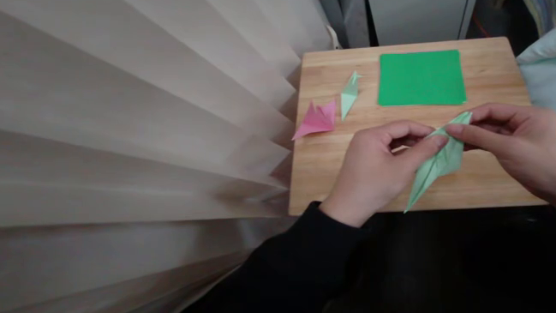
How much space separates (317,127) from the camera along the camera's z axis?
1.480 feet

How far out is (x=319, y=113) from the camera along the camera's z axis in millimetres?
439

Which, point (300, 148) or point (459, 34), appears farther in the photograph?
point (459, 34)

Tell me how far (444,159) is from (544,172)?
85mm

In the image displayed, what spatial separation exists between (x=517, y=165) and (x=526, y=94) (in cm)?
31.3

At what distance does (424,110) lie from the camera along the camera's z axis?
15.54 inches

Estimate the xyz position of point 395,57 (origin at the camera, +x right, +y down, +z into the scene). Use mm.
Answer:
(201, -244, 450)

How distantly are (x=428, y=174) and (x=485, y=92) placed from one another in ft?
0.975

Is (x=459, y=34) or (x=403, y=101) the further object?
(x=459, y=34)

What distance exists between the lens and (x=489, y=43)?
1.268ft

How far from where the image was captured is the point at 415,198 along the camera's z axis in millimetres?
233

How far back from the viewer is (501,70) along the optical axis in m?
0.359

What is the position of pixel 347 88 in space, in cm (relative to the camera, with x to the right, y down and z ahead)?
(11.3, -16.0, 46.6)

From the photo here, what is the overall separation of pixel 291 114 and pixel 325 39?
312 millimetres

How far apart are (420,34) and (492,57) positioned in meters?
0.346

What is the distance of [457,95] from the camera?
37.8 cm

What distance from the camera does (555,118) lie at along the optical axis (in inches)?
5.74

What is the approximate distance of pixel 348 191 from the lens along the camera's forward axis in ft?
0.701

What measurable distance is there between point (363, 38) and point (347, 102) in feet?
1.591

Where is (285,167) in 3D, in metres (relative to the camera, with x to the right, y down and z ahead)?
(0.014, 0.025, 0.517)
